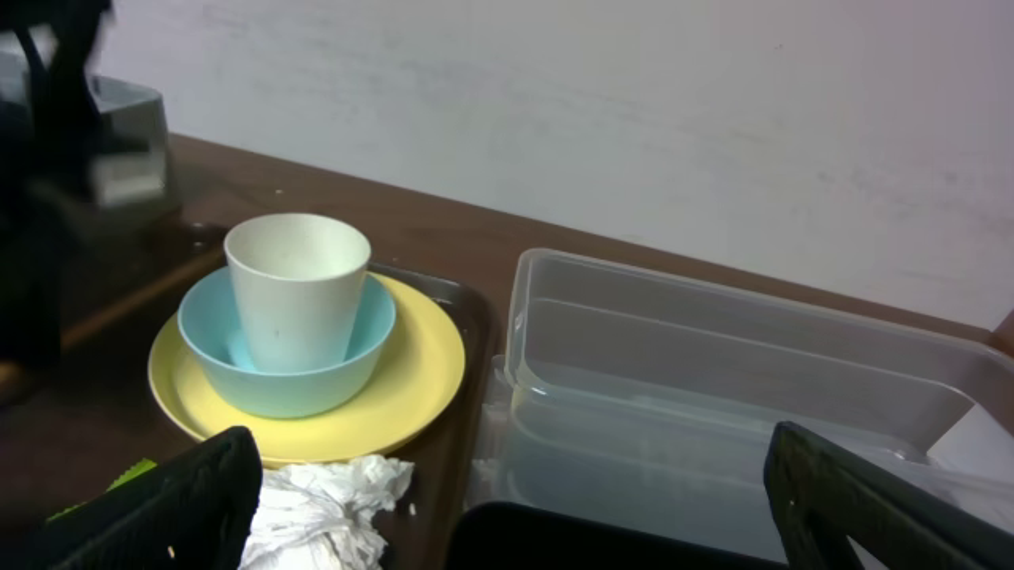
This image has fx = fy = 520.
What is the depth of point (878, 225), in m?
0.566
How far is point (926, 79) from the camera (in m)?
0.493
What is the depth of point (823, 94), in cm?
50.9
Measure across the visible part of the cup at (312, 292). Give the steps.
True size ≈ 6.4 cm
Endpoints: (235, 292), (360, 292)
Apparent size = 360 - 235 = 125 px
